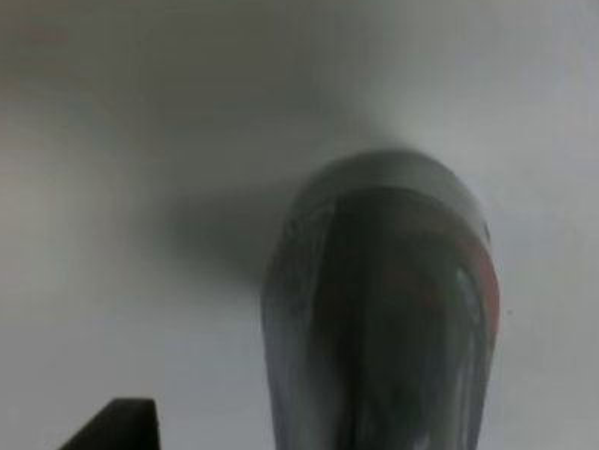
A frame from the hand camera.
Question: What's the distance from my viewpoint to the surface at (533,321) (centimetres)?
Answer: approx. 21.3 centimetres

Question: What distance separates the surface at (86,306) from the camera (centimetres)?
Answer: approx. 22.3 centimetres

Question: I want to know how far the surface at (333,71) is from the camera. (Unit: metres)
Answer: approx. 0.196 metres

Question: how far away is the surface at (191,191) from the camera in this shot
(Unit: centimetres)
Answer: approx. 21.0 centimetres

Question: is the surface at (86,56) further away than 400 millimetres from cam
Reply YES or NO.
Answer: NO

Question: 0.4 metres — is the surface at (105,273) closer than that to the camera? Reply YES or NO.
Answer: YES

